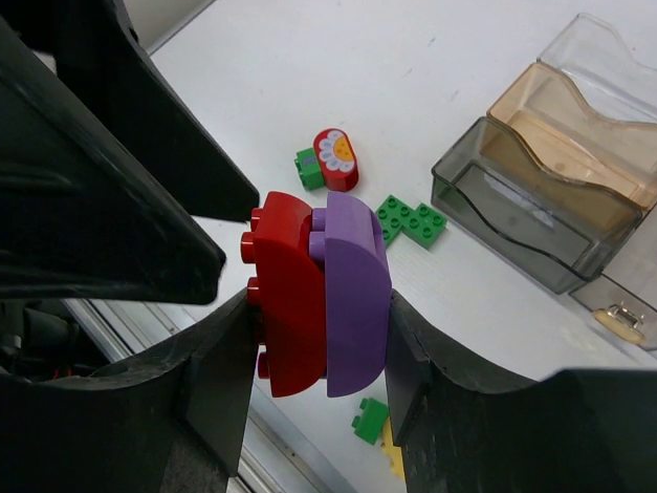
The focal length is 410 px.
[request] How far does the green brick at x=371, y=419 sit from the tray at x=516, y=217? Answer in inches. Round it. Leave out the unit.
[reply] 9
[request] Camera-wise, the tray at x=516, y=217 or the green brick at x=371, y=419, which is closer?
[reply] green brick
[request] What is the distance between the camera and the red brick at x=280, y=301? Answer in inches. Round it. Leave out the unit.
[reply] 5
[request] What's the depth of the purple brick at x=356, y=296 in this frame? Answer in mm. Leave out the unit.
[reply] 119
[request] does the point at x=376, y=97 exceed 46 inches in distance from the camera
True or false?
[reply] False.
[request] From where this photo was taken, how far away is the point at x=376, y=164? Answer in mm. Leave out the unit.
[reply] 453
